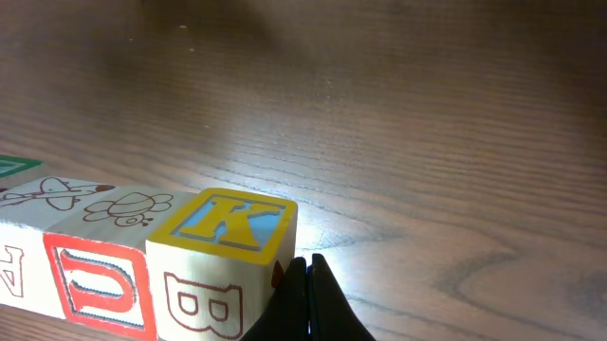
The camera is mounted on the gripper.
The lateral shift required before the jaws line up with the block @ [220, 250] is 2.0 cm to the left.
